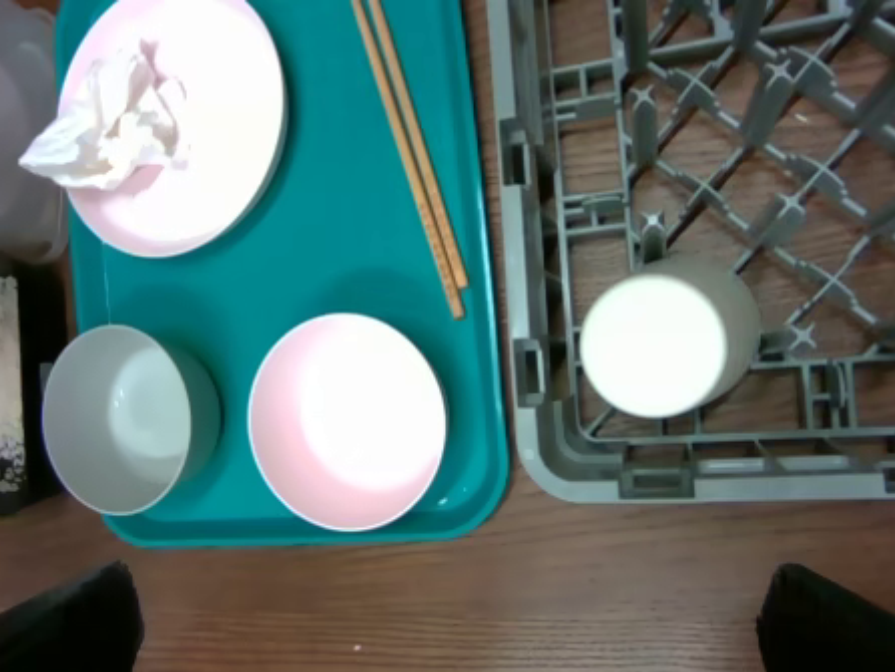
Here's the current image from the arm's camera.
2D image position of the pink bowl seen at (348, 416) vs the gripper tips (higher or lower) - higher
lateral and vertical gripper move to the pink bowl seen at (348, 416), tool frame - 0.063 meters left / 0.126 meters down
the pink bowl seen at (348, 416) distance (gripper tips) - 0.308 meters
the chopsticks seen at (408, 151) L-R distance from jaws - 0.026 meters left
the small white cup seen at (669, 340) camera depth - 0.245 meters
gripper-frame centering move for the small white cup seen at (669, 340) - 0.082 meters right / 0.024 meters down
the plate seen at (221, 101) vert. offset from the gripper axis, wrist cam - 0.048 meters up
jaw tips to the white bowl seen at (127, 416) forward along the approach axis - 0.328 meters
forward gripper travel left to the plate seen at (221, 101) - 0.393 meters
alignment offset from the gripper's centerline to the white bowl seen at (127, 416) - 0.230 meters left / 0.158 meters down
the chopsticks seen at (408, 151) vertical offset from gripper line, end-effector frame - 0.022 meters up
